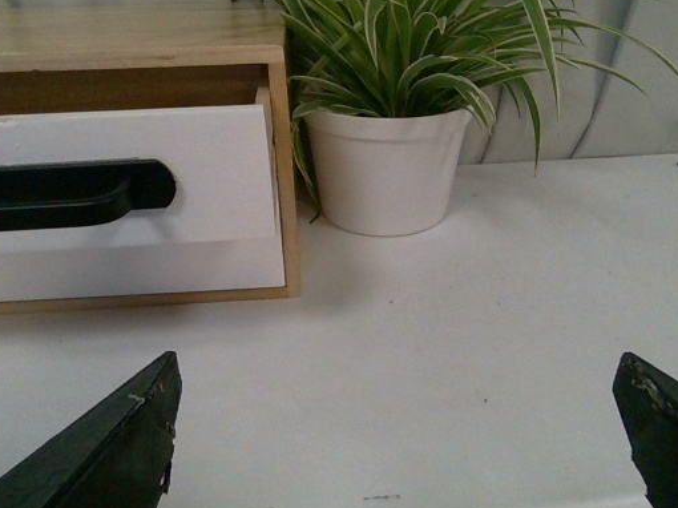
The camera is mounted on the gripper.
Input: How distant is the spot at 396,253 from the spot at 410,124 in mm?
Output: Approximately 128 millimetres
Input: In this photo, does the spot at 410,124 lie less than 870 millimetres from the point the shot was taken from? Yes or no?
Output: Yes
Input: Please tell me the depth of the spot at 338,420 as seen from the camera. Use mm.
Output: Approximately 344 millimetres
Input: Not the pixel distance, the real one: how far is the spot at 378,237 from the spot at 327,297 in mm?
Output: Approximately 115 millimetres
